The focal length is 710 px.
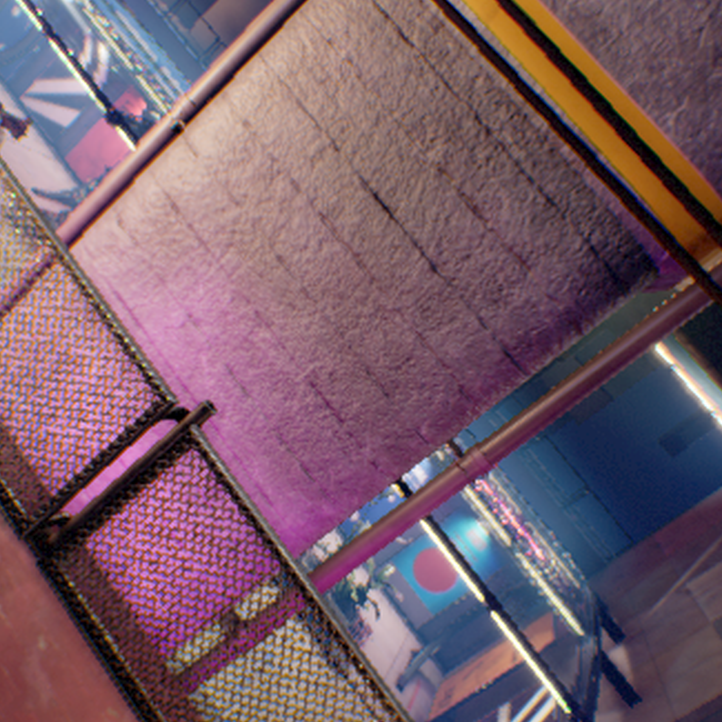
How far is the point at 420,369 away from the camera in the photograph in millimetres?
4845

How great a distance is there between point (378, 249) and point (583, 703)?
10.6 m

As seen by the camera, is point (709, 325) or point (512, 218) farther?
point (709, 325)

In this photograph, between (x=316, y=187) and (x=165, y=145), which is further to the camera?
(x=165, y=145)

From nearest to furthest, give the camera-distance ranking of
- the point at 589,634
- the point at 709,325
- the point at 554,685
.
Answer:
the point at 554,685 → the point at 589,634 → the point at 709,325

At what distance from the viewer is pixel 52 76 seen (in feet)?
100

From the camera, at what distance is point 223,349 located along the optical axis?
5200 millimetres

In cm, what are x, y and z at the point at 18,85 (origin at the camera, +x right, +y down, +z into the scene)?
(-1502, -1193, 3109)

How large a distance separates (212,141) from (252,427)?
212 centimetres

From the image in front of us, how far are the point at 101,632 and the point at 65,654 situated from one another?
292 millimetres

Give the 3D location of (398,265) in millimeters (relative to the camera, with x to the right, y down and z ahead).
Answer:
(242, -631, 4895)

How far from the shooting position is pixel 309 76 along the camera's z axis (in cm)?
508

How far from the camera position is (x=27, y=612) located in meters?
3.66

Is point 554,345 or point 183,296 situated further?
point 183,296

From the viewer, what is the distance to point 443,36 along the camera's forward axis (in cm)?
486

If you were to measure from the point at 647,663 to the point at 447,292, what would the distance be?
1450 cm

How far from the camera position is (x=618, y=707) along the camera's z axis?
14.9 meters

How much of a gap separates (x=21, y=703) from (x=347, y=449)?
2507 millimetres

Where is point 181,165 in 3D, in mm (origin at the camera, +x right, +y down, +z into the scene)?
(-1355, -1438, 5333)

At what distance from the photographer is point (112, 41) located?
18040 mm

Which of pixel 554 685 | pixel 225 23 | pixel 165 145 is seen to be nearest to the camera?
pixel 165 145

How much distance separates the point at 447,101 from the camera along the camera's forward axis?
484cm

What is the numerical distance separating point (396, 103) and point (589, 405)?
4250 centimetres
